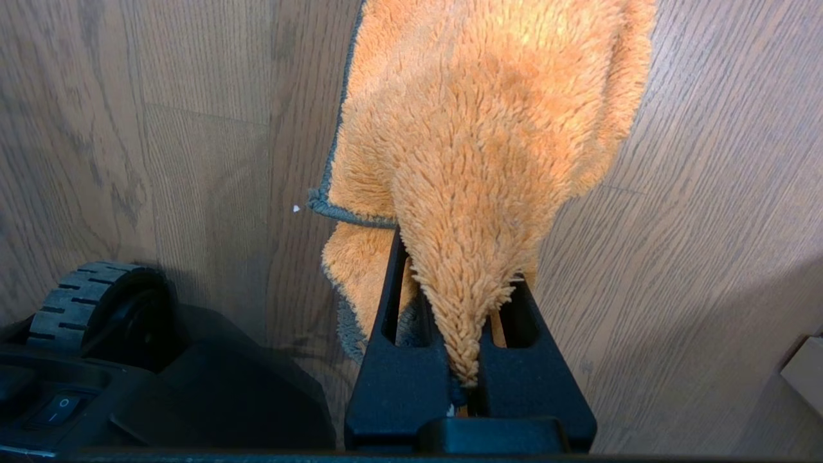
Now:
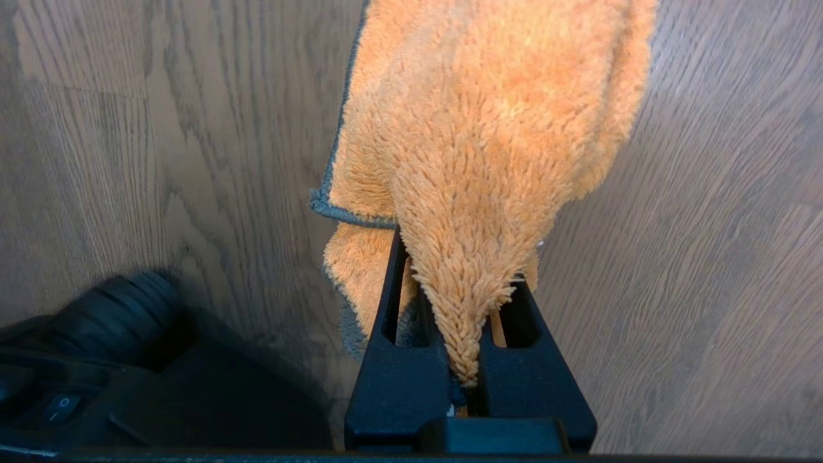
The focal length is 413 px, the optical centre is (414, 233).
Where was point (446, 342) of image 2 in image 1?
on the gripper
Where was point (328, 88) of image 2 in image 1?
[61, 46]
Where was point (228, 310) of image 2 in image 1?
[15, 274]
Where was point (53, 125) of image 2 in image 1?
out of view
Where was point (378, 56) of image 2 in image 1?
moved
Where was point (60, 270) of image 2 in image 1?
out of view
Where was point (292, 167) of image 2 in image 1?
[45, 127]
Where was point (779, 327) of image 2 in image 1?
[542, 303]
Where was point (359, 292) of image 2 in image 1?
moved
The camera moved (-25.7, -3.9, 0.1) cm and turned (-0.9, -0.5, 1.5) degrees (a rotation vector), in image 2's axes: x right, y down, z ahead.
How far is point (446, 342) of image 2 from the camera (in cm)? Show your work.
Match in image 1: it moves with the camera, so can't triangulate
Estimated depth ~ 8.3 cm
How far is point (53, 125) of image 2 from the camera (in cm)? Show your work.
Match in image 1: out of view, so can't triangulate
Estimated depth ~ 42.0 cm
